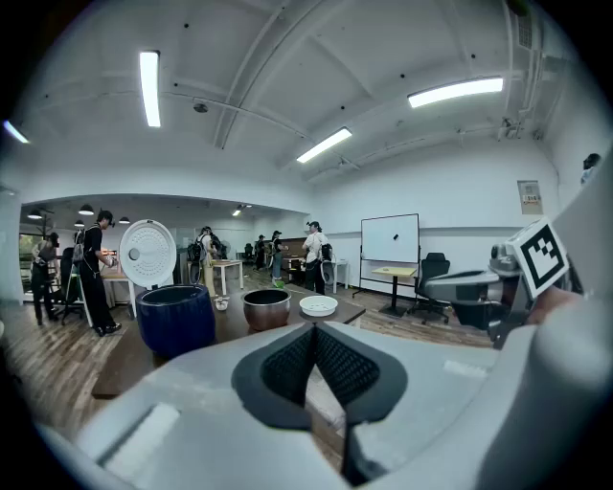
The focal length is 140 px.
Operator: Between the surface at column 426, row 233 and the surface at column 280, row 191, what's closest to the camera?
A. the surface at column 426, row 233
B. the surface at column 280, row 191
Robot: A.
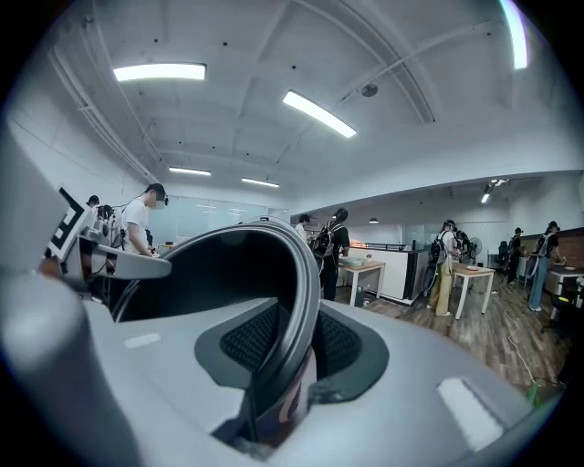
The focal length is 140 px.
Operator: Between the surface at column 244, row 160 and the surface at column 260, row 110, what's closest to the camera?
A. the surface at column 260, row 110
B. the surface at column 244, row 160
Robot: A.
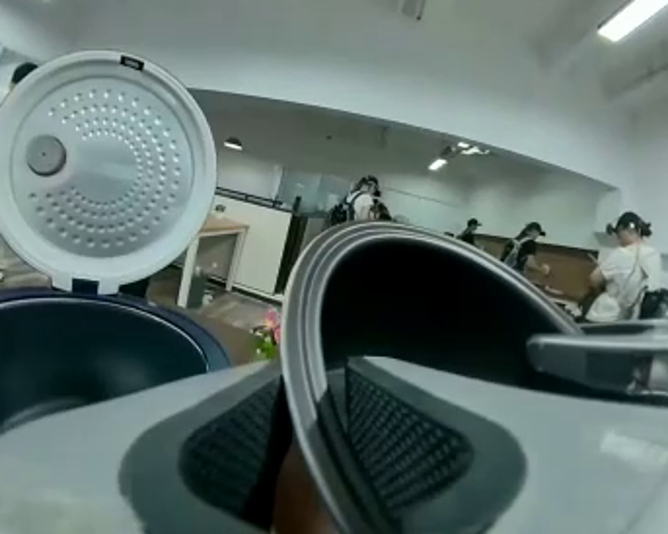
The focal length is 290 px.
Operator: Between the surface at column 326, row 143 and the surface at column 164, row 59, what's closest to the camera?
A. the surface at column 164, row 59
B. the surface at column 326, row 143
Robot: A.
